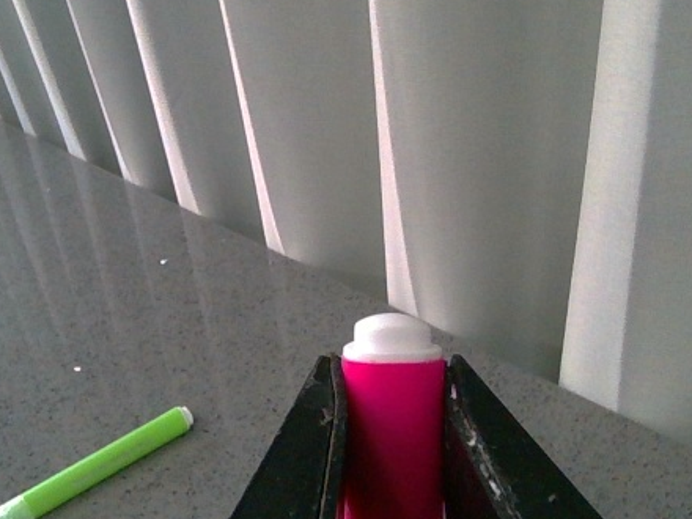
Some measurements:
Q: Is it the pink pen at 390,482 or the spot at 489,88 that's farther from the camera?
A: spot at 489,88
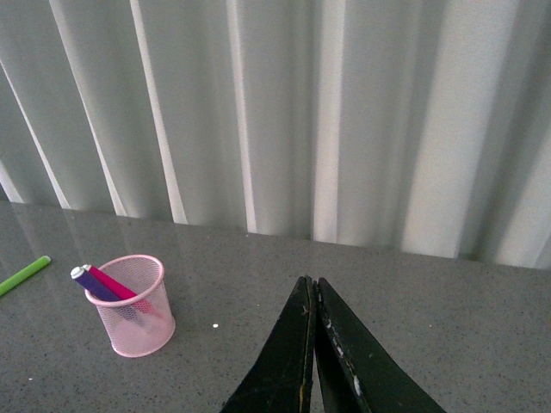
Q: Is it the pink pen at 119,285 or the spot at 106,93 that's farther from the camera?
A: spot at 106,93
